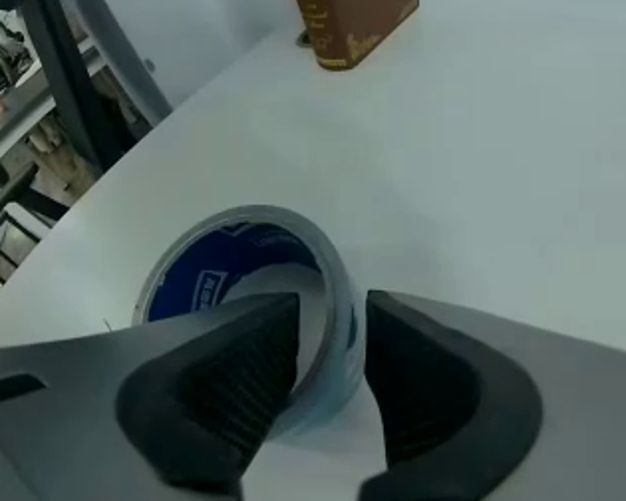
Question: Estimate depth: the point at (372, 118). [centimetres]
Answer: 20.1 centimetres

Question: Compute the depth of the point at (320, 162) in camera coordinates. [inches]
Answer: 7.8 inches

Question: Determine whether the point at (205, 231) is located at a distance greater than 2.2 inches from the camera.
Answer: yep

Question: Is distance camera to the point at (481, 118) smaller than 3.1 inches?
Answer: nope

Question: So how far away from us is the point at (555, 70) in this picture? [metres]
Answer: 0.159 metres

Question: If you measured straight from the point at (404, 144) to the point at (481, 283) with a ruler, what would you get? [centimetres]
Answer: 10.0 centimetres

